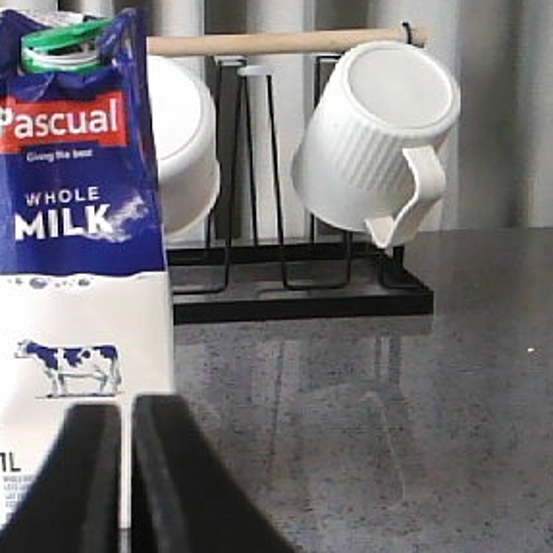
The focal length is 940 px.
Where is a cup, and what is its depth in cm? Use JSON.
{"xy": [367, 170], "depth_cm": 55.7}
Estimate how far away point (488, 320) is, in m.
0.591
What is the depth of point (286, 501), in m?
0.392
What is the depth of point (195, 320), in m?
0.599
